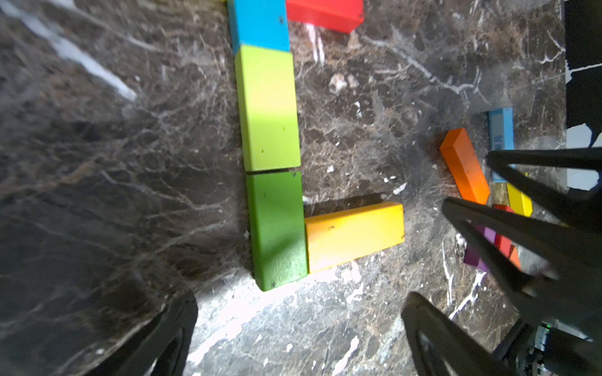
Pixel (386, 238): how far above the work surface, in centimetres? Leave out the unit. 1.5
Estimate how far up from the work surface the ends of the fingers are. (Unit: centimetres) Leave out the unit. 3.9
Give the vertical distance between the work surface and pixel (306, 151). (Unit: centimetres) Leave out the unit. 0.0
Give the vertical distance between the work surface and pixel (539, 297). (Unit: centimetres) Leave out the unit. 8.3
